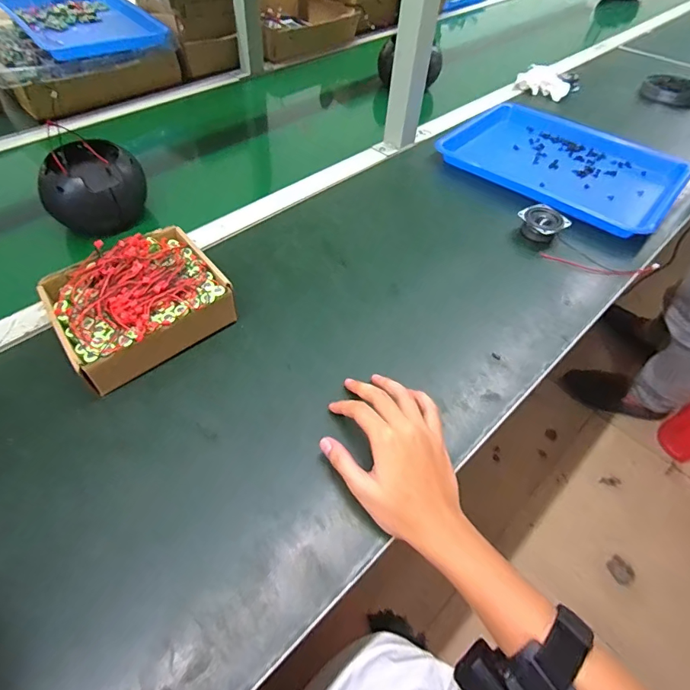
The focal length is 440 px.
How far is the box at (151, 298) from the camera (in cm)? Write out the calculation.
Edges: (67, 358), (221, 270)
True size ≈ 19.1 cm
Size in pixels = √((221 − 67)² + (358 − 270)²) = 177 px
Distance from the camera = focal length × true size / size in pixels = 440 × 19.1 / 177 = 47.5 cm
